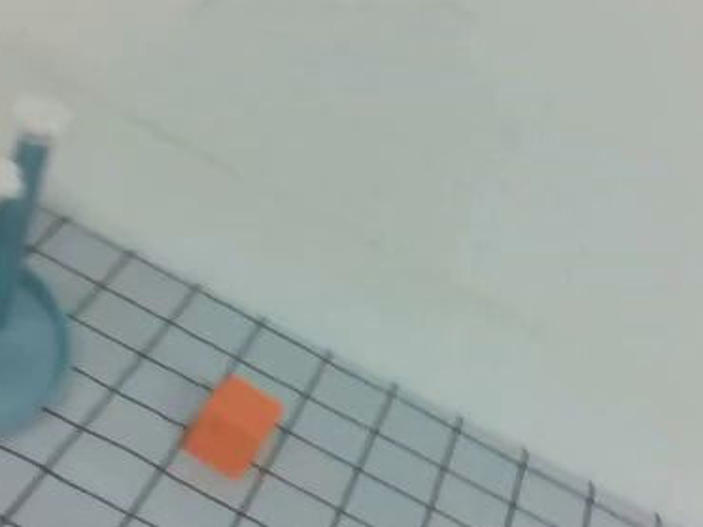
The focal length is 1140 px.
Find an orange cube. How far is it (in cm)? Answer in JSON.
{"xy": [237, 418], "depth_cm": 61.8}
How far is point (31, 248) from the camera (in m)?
0.71
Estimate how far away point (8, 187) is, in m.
0.51
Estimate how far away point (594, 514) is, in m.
0.74
